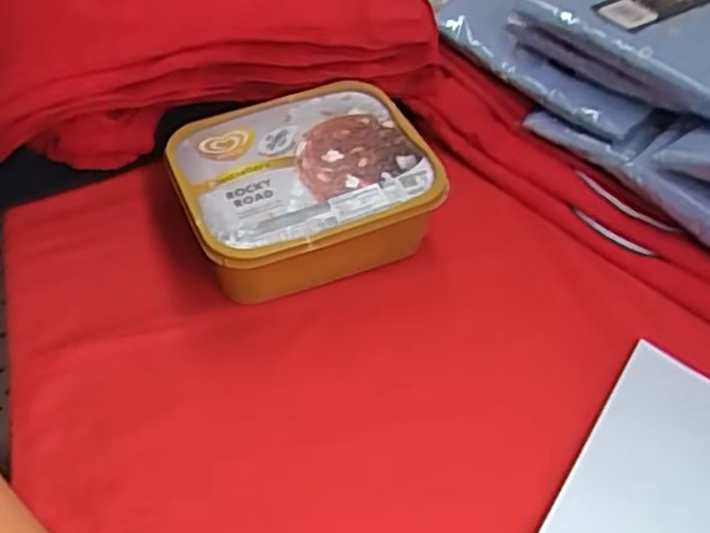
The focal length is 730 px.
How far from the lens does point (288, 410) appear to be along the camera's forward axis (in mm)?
528

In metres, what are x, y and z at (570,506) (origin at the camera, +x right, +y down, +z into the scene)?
(0.137, 0.154, 0.492)

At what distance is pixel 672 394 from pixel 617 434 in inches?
2.19

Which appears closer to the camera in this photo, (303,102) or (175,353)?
(175,353)

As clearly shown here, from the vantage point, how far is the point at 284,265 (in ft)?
1.890

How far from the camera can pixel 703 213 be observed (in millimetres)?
601

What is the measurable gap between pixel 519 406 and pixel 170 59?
390mm

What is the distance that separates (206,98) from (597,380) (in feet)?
1.267

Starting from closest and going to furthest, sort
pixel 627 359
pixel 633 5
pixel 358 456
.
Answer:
1. pixel 358 456
2. pixel 627 359
3. pixel 633 5

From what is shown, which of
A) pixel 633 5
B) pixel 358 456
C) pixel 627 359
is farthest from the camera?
pixel 633 5

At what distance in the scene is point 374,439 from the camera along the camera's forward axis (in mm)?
519

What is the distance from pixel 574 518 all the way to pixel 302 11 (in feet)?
1.514

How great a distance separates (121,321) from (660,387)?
0.403m

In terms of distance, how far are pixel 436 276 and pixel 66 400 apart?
306mm

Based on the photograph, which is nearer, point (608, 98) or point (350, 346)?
point (350, 346)

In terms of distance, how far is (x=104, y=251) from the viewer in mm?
610

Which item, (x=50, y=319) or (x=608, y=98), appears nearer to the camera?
(x=50, y=319)

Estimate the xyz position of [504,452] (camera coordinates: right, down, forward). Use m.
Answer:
(0.101, 0.128, 0.521)

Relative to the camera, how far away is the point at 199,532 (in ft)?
1.517

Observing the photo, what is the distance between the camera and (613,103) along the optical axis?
67.0 cm

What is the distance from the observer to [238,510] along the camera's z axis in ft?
1.553

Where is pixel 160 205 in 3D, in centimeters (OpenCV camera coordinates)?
(-17.4, -5.5, 64.5)

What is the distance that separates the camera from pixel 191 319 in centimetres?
57.3
